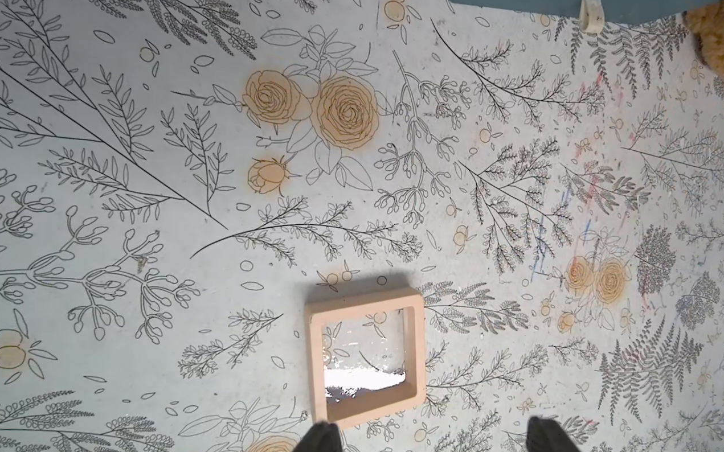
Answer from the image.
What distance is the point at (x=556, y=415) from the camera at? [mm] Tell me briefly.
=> The point at (x=556, y=415) lies at roughly 308 mm from the camera.
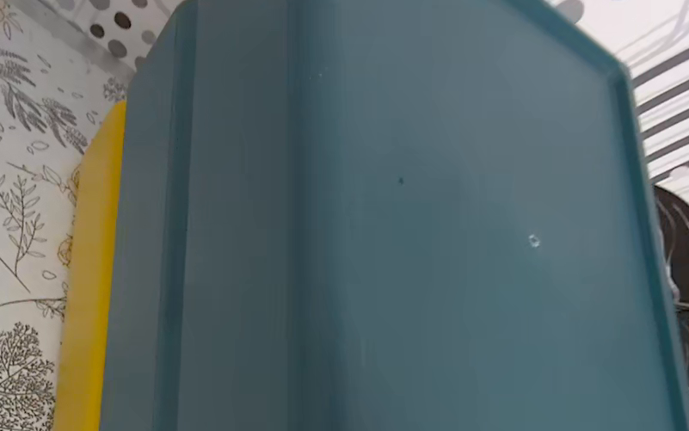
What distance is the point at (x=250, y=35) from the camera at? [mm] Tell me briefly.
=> The point at (x=250, y=35) lies at roughly 186 mm from the camera.
